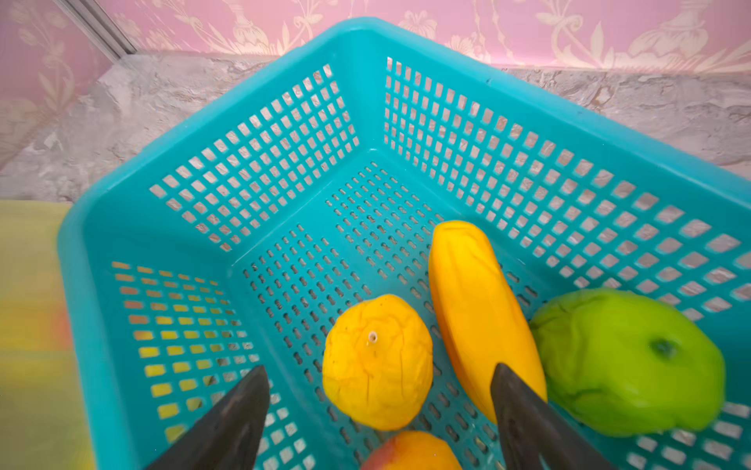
Input: If the jaws kept going straight ahead, would they pass within 5 centimeters of the round yellow fruit seen at column 378, row 362? Answer in JSON.
Output: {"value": true}
Input: Based on the wrist camera, what up or down move of the end effector aligns it with the orange-red fruit seen at column 410, row 451 in cm? No need to be exact. Answer in JSON. Use signs: + is up.
Output: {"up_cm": -7}
Input: Robot, is the green fruit seen at column 626, row 362 under 20 centimeters from your finger tips? Answer in JSON.
Output: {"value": true}
Input: Is the long yellow fruit seen at column 479, row 300 less than 4.6 centimeters from the gripper's fingertips? Answer in JSON.
Output: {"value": false}
